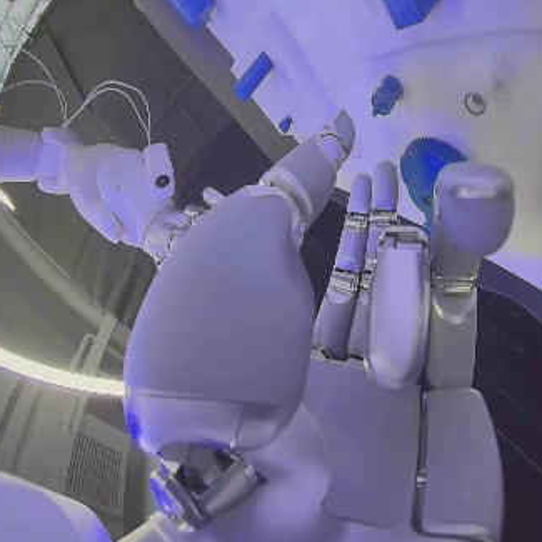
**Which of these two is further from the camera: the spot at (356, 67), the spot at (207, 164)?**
The spot at (207, 164)

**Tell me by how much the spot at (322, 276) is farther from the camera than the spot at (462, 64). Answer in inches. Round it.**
About 36 in

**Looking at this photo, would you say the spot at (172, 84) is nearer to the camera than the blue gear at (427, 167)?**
Nope

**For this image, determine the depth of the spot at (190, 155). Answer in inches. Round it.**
About 44 in

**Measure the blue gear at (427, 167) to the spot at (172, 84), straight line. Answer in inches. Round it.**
About 49 in

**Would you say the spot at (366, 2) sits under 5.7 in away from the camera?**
Yep

